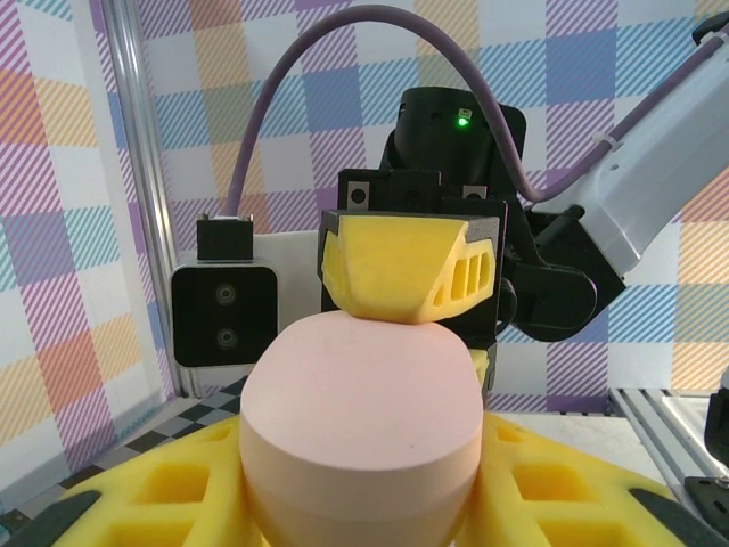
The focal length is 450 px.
<question>distance the surface at 687,178 and the surface at 501,303
In cm, please.</question>
<answer>Approximately 14.7 centimeters.</answer>
<question>Compute the depth of the surface at 501,303 in camera coordinates. In cm, please.</question>
<answer>Approximately 21.8 centimeters.</answer>
<question>What's the z-distance of the surface at 687,178 from the camera (cm)?</question>
<answer>Approximately 25.9 centimeters.</answer>
<question>Depth comparison between the surface at 640,203 and the surface at 308,145: which is farther?</question>
<answer>The surface at 308,145.</answer>
<question>i need the depth for the surface at 508,359
In cm, please.</question>
<answer>Approximately 71.3 centimeters.</answer>
<question>Work out how far the surface at 164,333 is from the camera's viewpoint. In cm, please.</question>
<answer>Approximately 81.7 centimeters.</answer>
<question>Work out how far the surface at 178,25 is from the camera's viewpoint. In cm, please.</question>
<answer>Approximately 71.3 centimeters.</answer>
<question>In three-dimensional space, how far apart are the surface at 640,203 and the surface at 164,333 (cm)?</question>
<answer>Approximately 77.8 centimeters.</answer>
